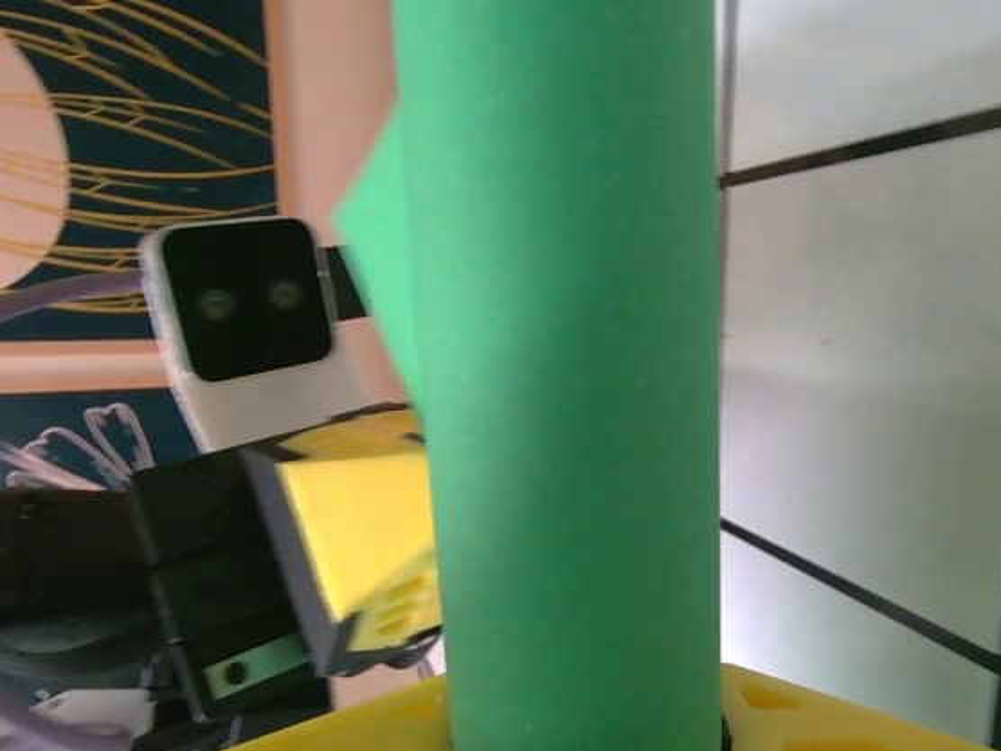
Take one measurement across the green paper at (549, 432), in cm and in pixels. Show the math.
Real span: about 2.5 cm
Opposite edges: (427, 435), (716, 428)
Span in pixels = sqrt((716 - 427)^2 + (435 - 428)^2) = 289 px
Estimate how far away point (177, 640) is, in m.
0.18
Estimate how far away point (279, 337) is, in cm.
20.6
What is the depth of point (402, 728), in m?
0.07
